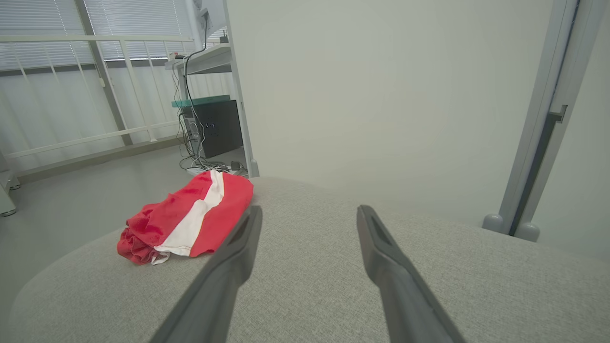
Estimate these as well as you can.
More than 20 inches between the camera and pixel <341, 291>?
no
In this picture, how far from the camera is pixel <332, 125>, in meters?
Around 0.79 meters.
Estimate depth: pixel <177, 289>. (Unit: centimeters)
The depth is 26 centimeters.
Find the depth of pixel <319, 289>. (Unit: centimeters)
Roughly 23 centimeters from the viewpoint.
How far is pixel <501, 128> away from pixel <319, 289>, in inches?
Somewhere around 21 inches.
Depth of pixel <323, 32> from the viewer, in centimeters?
Pixel <323, 32> sits about 69 centimeters away.
